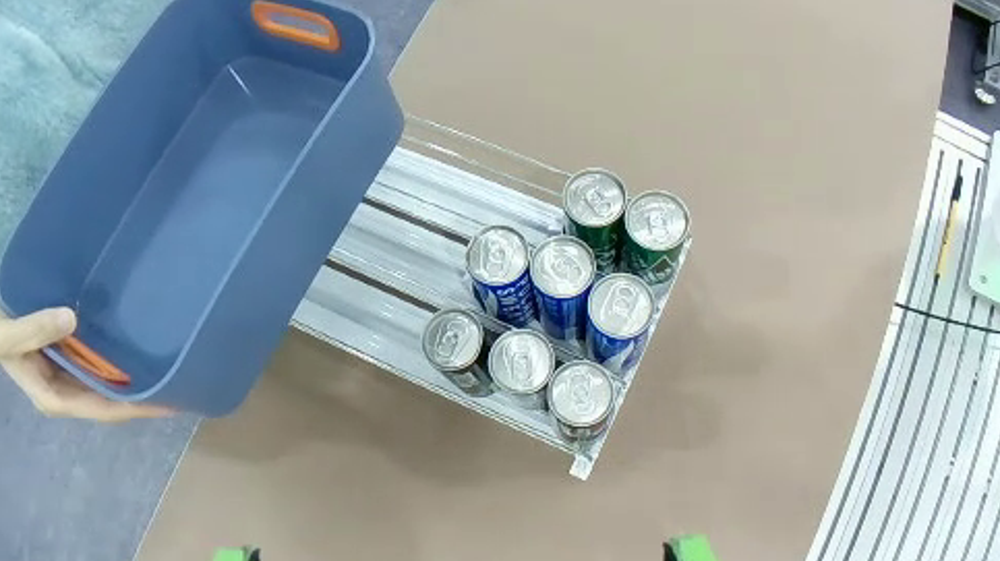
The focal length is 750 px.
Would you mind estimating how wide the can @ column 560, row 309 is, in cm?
4 cm
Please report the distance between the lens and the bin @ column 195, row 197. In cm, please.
58 cm
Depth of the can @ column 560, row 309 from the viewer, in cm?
59 cm
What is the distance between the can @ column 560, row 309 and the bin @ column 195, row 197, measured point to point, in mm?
313 mm
